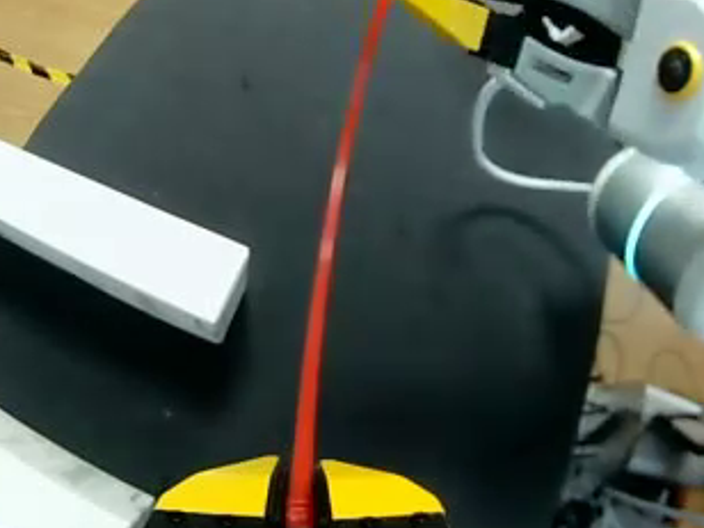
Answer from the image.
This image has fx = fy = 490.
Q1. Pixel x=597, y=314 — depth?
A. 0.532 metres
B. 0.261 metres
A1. A.

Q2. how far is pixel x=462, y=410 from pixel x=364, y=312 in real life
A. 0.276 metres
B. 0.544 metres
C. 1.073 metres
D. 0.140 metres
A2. D.

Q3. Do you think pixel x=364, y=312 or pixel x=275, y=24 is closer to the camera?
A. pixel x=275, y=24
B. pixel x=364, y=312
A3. B.

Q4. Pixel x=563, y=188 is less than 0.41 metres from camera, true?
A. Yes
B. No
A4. B.

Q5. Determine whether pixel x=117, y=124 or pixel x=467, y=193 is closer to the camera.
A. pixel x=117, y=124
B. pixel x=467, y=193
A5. A.

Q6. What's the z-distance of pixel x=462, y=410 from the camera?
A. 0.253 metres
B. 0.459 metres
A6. B.

